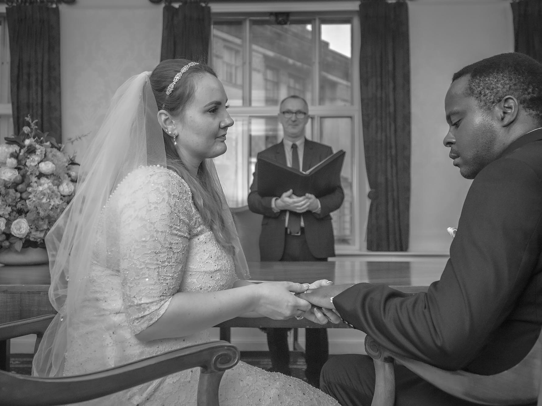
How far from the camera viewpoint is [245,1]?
5.71 meters

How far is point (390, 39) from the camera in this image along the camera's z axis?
5.52 meters

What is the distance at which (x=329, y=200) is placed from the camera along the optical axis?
3.77 metres

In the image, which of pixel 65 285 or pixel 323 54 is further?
pixel 323 54

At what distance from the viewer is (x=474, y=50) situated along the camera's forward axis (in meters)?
5.71

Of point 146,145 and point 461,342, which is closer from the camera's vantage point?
point 461,342

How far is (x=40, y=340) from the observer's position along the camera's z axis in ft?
5.88

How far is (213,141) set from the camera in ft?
5.77

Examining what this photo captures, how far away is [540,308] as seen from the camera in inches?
45.7

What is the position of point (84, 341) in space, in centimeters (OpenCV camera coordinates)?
(-57, 42, 152)

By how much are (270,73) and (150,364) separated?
527 centimetres

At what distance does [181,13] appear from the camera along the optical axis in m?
5.56

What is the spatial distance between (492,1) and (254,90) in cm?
287

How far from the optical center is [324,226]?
384 cm

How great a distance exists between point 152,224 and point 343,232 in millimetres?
4784

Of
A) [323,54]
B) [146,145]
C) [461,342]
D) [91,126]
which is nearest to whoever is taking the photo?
[461,342]

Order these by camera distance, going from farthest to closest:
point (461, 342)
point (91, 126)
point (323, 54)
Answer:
point (323, 54)
point (91, 126)
point (461, 342)

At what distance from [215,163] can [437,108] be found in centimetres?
262

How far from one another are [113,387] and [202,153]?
879 mm

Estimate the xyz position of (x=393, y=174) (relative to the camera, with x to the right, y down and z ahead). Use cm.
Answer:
(134, -31, 552)

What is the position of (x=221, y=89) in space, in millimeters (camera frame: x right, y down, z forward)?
(-172, -397, 1751)

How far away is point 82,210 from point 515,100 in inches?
52.1

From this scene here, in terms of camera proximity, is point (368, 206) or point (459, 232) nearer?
point (459, 232)
